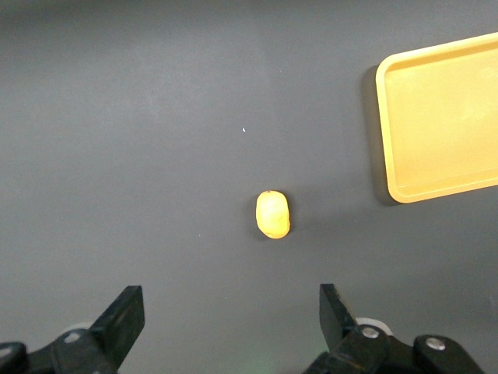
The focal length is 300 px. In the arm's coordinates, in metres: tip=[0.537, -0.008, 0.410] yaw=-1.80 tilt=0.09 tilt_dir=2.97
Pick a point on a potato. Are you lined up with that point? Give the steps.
Potato: at (274, 214)
Where the gripper would land: (244, 184)
Offset right in the picture ≈ 0.051 m
Offset up in the picture ≈ -0.043 m
Picture right, in the arm's axes = (cos(yaw), sin(yaw)) = (cos(-1.80), sin(-1.80)) = (-0.227, -0.974)
Picture up, in the arm's axes = (-sin(yaw), cos(yaw)) = (0.974, -0.227)
Move = offset right × picture right + offset up × picture up = 0.051 × (-0.227, -0.974) + (-0.043) × (0.974, -0.227) = (-0.053, -0.040) m
Target = tip + move = (0.537, -0.008) + (-0.053, -0.040) = (0.484, -0.048) m
Length of the move = √((-0.053)² + (-0.040)²) = 0.066 m
Lined up (within 0.02 m)? 0.066 ≥ 0.02, so no
